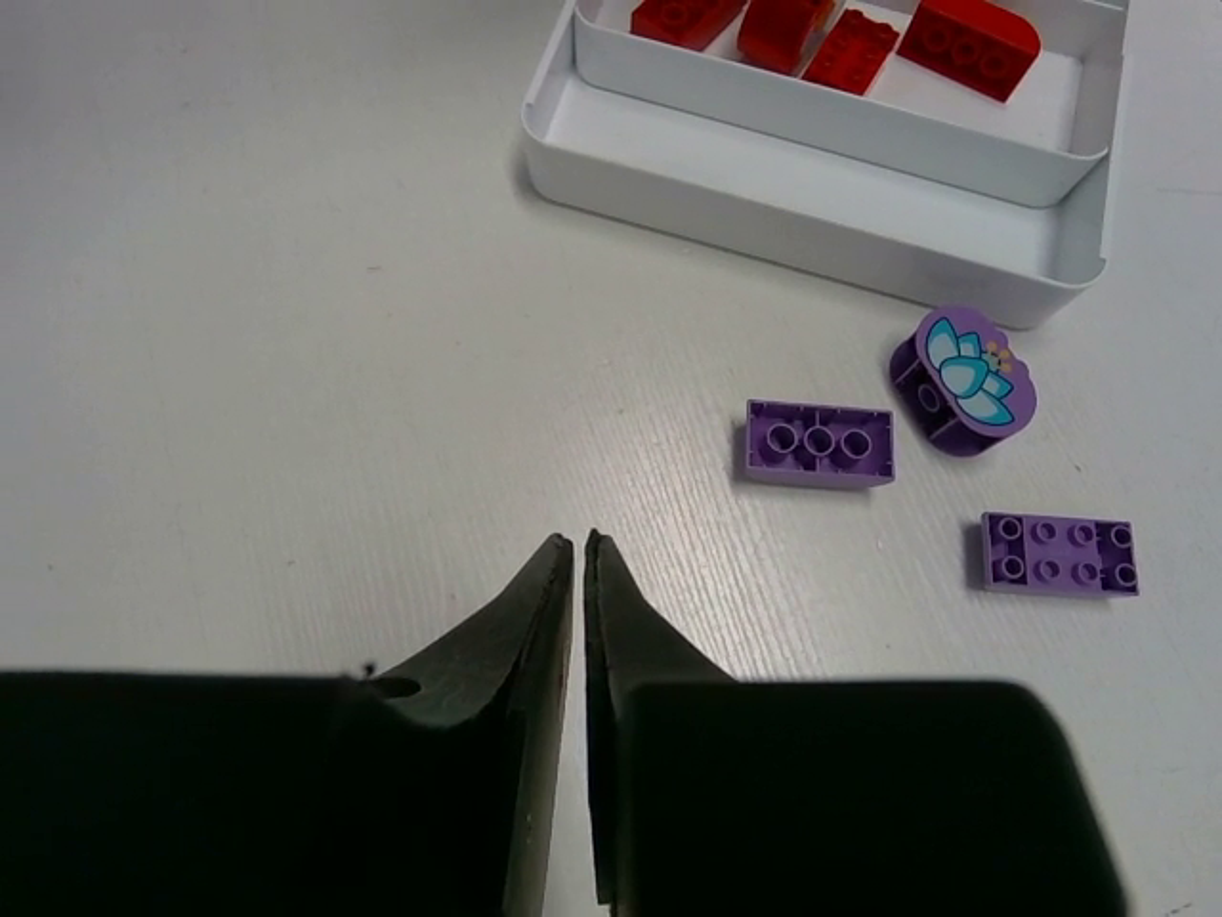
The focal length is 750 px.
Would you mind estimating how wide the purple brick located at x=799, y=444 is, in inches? I'd say 1.4 inches.
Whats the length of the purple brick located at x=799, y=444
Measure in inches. I'd say 2.5 inches.
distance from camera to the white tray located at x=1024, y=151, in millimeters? Close to 345 millimeters.
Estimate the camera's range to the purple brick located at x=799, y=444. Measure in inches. 12.8 inches.
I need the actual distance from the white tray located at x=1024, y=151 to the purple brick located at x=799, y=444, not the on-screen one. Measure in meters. approx 0.178 meters
